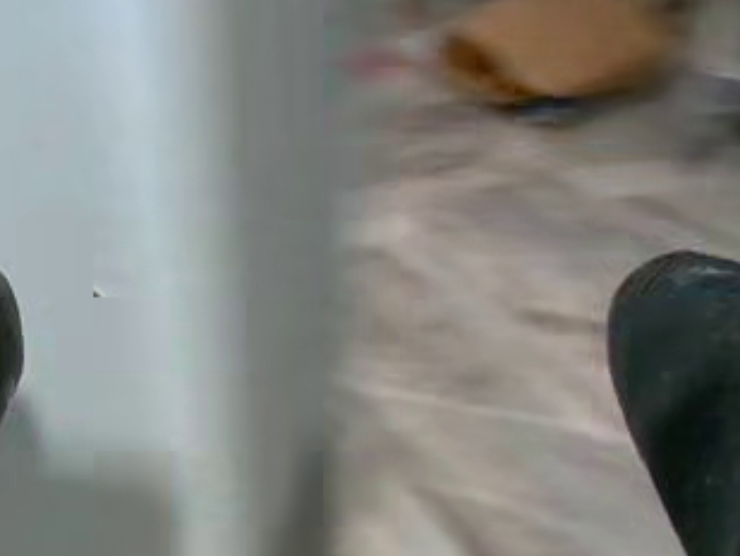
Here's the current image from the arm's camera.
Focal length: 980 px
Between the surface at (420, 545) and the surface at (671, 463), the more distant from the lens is the surface at (420, 545).
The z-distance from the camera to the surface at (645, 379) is 0.097 meters.
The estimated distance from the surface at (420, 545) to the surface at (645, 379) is 0.949 meters.
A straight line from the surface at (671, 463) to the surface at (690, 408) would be 0.008 meters long.
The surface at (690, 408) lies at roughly 0.089 meters from the camera.
